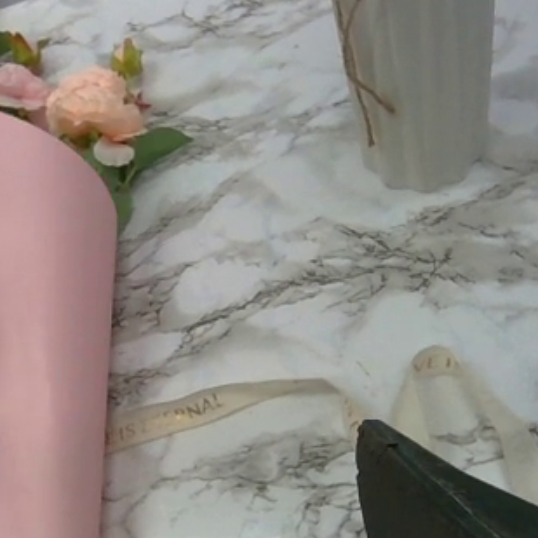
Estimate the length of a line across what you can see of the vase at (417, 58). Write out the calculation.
Actual span ≈ 8.3 cm
Endpoints: (343, 58), (490, 58)
Span in pixels = 490 - 343 = 147 px
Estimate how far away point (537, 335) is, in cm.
39.6
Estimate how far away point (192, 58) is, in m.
0.578
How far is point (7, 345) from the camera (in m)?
0.427
